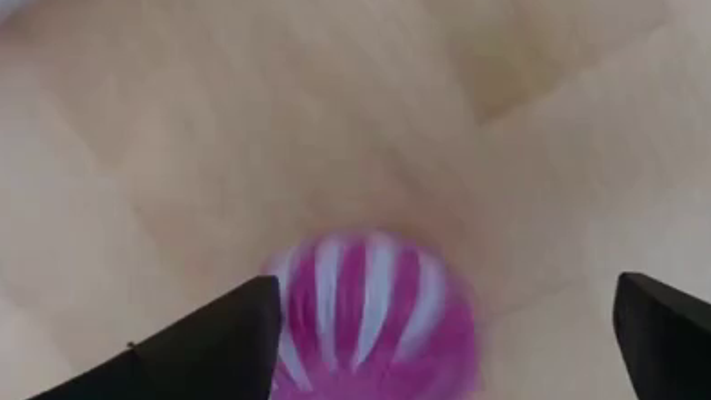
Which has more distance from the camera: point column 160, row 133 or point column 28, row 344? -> Point column 28, row 344.
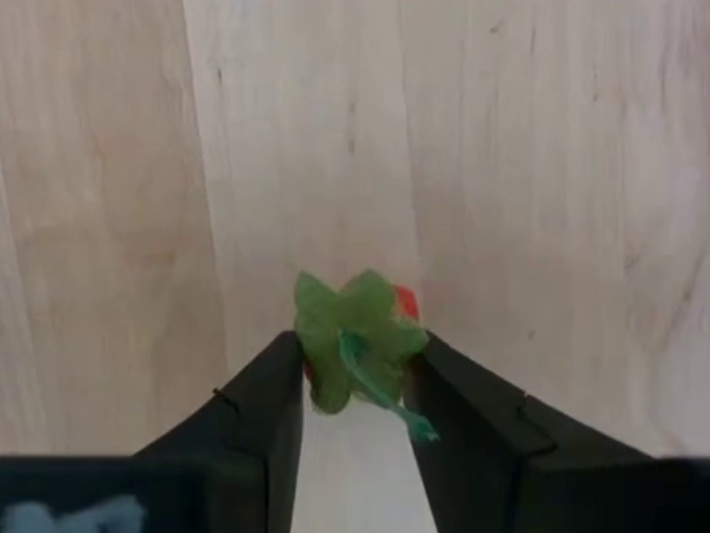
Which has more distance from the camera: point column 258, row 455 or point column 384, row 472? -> Point column 384, row 472.
